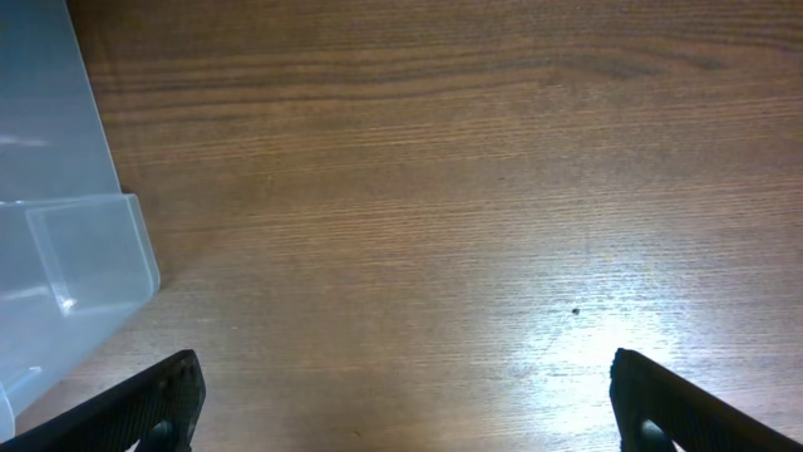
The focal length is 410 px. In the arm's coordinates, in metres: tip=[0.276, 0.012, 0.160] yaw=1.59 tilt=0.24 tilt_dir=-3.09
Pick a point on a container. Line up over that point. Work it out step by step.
Container: pixel (79, 271)
Going straight down, the gripper lands at: (401, 228)
Error right in the picture: about -0.219 m
Error up in the picture: about -0.032 m
Picture right, in the arm's axes = (cos(yaw), sin(yaw)) = (cos(1.59), sin(1.59)) = (-0.019, 1.000)
Picture up, in the arm's axes = (-sin(yaw), cos(yaw)) = (-1.000, -0.019)
Move = error right * picture right + error up * picture up = -0.219 * (-0.019, 1.000) + (-0.032) * (-1.000, -0.019) = (0.036, -0.218) m
Target = tip + move = (0.276, 0.012) + (0.036, -0.218) = (0.312, -0.206) m
Distance to move = sqrt(0.036^2 + (-0.218)^2) = 0.221 m
Lined up already (within 0.02 m)? 0.221 >= 0.02, so no
